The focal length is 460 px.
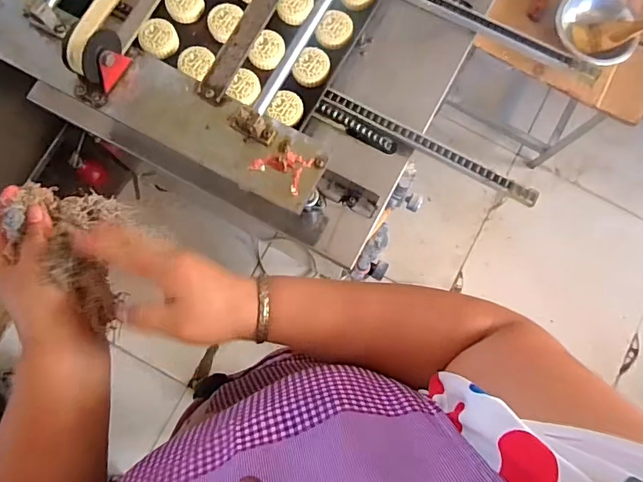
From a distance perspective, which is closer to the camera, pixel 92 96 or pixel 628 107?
pixel 92 96

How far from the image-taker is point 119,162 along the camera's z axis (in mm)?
1432

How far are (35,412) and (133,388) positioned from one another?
1.082 m

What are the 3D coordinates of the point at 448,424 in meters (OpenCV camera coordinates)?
(0.079, 0.114, 0.281)

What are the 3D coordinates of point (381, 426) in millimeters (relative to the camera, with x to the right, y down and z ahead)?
(38, 117, 286)

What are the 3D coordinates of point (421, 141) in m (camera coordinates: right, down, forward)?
(0.189, -0.188, 0.861)

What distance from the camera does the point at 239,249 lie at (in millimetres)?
1480

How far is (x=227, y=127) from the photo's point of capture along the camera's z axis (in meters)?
0.658

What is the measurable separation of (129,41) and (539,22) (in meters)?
0.893

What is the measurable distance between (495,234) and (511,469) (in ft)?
4.517

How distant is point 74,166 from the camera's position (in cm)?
137.3

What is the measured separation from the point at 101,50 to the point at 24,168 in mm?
987

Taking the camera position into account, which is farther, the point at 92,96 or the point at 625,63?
the point at 625,63

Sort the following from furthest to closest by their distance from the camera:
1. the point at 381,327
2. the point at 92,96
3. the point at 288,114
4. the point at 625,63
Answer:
1. the point at 625,63
2. the point at 288,114
3. the point at 92,96
4. the point at 381,327

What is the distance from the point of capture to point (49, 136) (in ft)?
4.624

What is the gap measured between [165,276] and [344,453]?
18.8cm

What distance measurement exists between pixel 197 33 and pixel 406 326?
782 millimetres

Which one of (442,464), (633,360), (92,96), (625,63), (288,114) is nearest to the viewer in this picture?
(442,464)

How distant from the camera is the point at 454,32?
0.904m

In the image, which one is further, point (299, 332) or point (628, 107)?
point (628, 107)

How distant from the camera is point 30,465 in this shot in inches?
13.76

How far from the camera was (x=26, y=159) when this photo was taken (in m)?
1.378

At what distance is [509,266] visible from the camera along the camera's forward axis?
4.920ft
